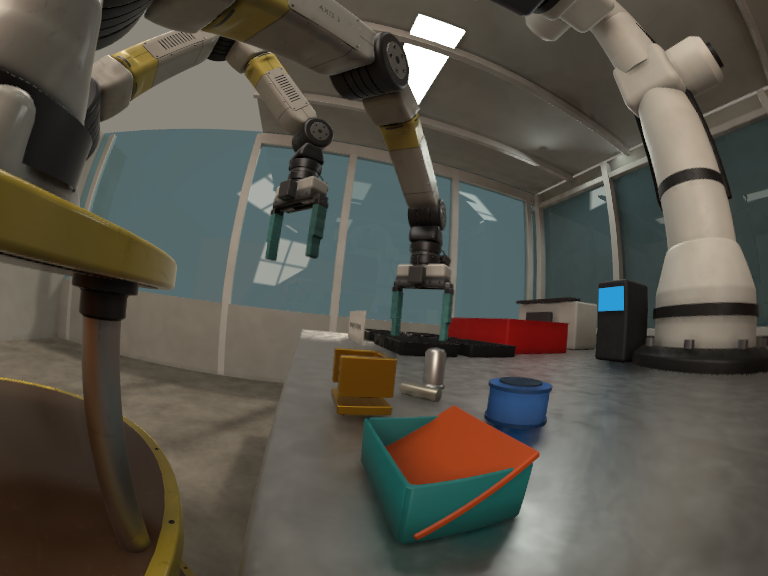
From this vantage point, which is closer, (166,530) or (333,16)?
(166,530)

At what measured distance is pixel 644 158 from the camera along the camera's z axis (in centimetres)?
226.2

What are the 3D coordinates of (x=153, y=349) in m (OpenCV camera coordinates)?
(-2.802, 0.748, 2.749)

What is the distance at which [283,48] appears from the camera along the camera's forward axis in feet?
0.799

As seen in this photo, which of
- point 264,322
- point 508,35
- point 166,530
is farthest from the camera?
point 264,322

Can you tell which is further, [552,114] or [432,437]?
[552,114]

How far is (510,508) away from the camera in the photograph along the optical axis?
0.519 ft

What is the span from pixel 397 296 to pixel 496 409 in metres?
0.326

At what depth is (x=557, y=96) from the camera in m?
2.173

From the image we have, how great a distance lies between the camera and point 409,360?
3.527ft

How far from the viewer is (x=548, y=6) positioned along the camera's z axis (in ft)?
2.426

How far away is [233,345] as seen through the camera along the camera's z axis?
304.0 centimetres

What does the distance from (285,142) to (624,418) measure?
4.066 metres

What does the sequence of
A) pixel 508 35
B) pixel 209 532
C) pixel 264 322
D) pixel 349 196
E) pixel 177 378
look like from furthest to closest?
pixel 349 196, pixel 264 322, pixel 177 378, pixel 508 35, pixel 209 532

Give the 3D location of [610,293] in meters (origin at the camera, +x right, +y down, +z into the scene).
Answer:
(1.162, 0.028, 1.196)

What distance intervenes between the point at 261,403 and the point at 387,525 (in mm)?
2562

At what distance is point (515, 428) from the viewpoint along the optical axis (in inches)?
14.32

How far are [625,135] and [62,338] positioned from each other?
785.3 centimetres

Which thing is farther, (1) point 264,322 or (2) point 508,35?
(1) point 264,322

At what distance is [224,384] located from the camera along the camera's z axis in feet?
8.674

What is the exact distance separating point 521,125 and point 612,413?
135.09 inches

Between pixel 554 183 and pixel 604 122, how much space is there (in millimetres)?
1698

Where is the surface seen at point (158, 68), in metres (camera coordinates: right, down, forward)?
(-0.389, -0.378, 0.296)
